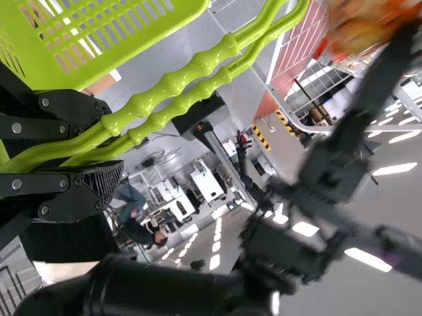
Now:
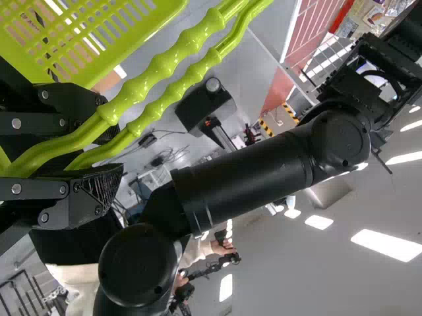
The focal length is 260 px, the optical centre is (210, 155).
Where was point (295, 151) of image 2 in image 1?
moved
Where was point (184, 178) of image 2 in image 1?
moved
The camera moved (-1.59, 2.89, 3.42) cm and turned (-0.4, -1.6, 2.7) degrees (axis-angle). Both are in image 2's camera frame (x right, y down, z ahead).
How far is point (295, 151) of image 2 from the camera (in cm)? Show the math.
Same point in image 1: it moved, so can't triangulate
Estimated depth ~ 30.5 cm
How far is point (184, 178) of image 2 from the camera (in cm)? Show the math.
Same point in image 1: it moved, so can't triangulate
Estimated depth ~ 30.2 cm
